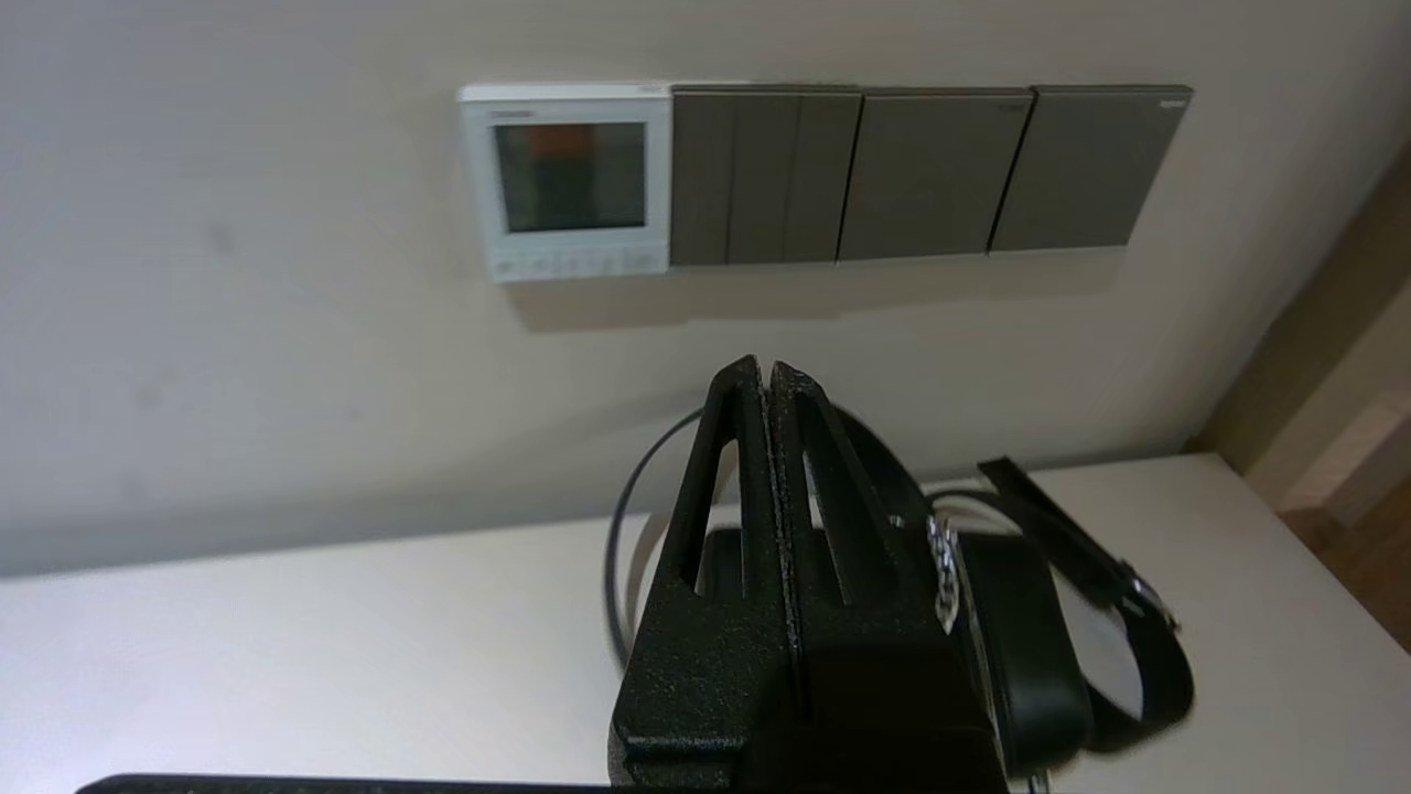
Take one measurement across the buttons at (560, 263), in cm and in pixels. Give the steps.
Real size ≈ 8.4 cm
Opposite edges: (487, 268), (664, 258)
Apparent size = √((664 − 487)² + (268 − 258)²) = 177 px
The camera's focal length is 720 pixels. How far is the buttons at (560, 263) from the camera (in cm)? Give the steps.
Depth = focal length × real size / apparent size = 720 × 8.4 / 177 = 34.2 cm
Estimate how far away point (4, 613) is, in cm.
39.3
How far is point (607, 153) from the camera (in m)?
0.312
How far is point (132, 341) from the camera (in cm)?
35.0
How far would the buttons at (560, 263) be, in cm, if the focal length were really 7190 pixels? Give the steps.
Depth = focal length × real size / apparent size = 7190 × 8.4 / 177 = 341.2 cm
